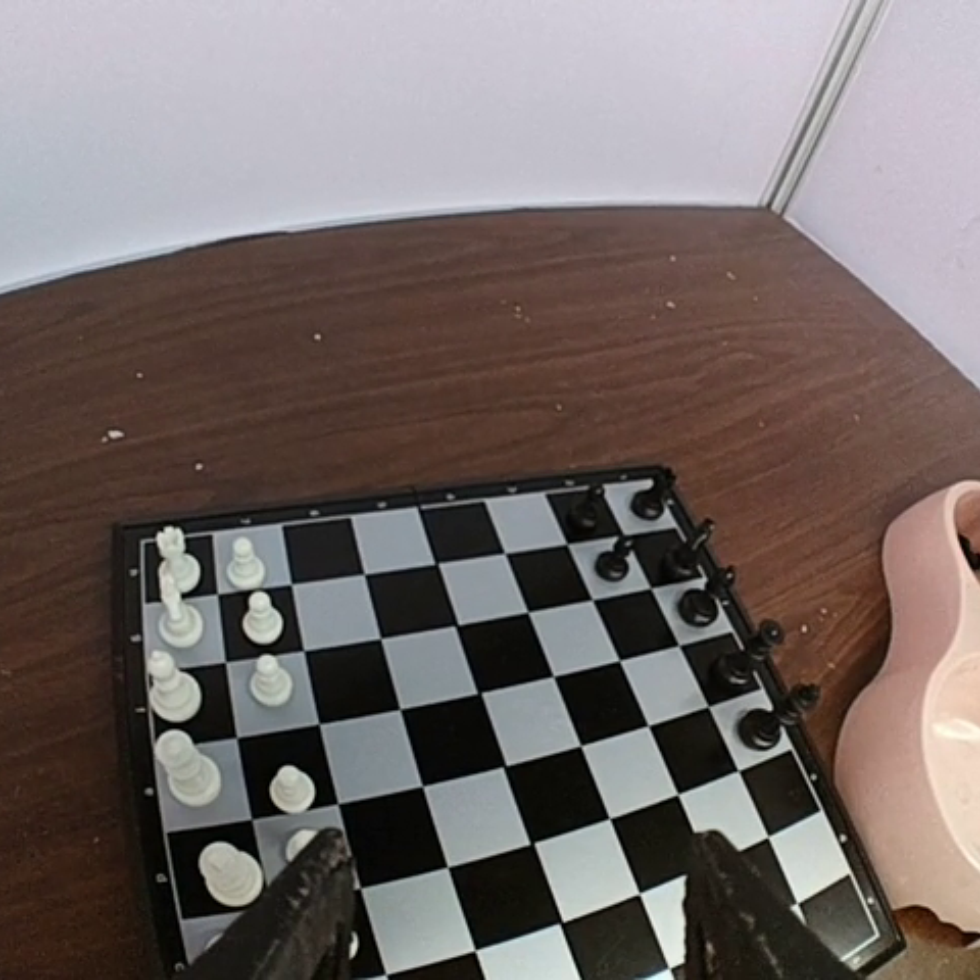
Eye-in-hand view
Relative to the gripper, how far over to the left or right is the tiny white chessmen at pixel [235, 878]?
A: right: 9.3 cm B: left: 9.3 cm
B
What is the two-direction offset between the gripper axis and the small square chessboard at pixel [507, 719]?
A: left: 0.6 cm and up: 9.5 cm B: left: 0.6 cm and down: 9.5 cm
B
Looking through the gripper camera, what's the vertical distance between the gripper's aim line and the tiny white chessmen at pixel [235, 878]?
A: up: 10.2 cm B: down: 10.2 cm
B
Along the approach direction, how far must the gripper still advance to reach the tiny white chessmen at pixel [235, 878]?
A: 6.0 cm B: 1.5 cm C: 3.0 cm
A
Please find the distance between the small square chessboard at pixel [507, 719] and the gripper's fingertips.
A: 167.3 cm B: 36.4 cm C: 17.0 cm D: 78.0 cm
C
